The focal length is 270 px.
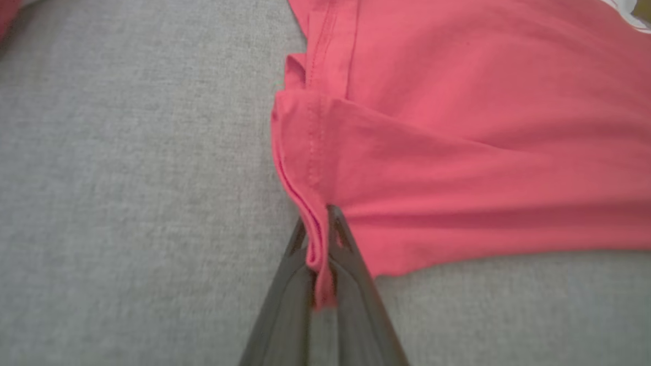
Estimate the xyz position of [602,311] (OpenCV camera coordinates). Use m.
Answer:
(0.137, 0.064, 0.126)

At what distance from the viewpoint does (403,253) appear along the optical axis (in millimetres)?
109

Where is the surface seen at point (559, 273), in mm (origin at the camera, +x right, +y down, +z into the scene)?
(113, 44, 126)

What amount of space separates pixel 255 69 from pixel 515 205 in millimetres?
139

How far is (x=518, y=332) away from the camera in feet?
0.37

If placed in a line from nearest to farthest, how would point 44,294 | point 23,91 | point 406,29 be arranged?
point 44,294 → point 23,91 → point 406,29

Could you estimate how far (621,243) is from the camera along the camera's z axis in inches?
5.41

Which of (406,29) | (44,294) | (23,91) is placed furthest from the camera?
(406,29)

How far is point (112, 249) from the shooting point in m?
0.09

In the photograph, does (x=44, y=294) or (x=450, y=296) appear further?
(x=450, y=296)

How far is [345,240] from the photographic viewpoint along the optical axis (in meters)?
0.09

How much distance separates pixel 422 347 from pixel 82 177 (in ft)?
0.48

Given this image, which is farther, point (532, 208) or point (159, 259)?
point (532, 208)

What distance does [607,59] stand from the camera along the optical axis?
19.2cm

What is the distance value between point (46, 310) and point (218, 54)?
0.12 metres

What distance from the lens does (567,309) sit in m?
0.12

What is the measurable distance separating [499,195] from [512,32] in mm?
130

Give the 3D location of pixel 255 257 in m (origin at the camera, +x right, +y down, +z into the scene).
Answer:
(-0.026, 0.028, 0.099)

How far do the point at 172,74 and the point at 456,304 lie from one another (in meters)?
0.16

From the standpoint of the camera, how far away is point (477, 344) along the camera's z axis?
107 millimetres

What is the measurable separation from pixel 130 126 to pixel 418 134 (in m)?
0.12

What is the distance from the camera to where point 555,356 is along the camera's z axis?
11.4 centimetres
